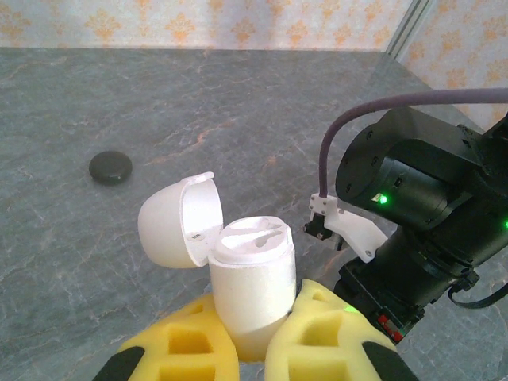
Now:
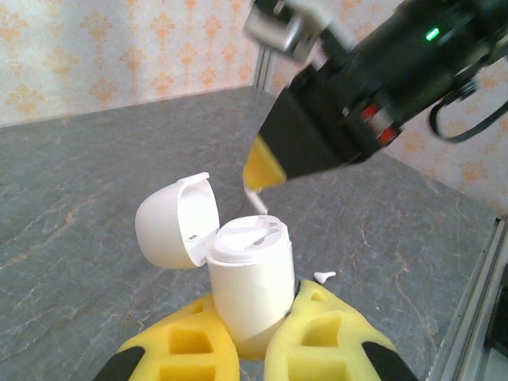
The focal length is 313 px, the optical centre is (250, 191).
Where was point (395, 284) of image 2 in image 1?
[487, 291]
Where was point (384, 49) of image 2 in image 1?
moved
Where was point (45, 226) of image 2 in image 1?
[182, 140]
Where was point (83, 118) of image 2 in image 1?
[221, 53]
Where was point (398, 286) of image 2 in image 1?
[490, 294]
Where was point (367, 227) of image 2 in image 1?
hidden
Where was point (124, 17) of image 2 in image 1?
out of view
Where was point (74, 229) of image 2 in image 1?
[202, 149]
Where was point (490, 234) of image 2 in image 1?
out of view
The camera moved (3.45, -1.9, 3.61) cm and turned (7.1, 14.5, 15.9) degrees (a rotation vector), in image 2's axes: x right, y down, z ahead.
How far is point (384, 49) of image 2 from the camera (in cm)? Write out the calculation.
Match in image 1: it moved, so can't triangulate
Estimated depth ≈ 16.9 cm
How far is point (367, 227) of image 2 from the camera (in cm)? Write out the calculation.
Match in image 1: hidden, so can't triangulate
Estimated depth ≈ 50.9 cm
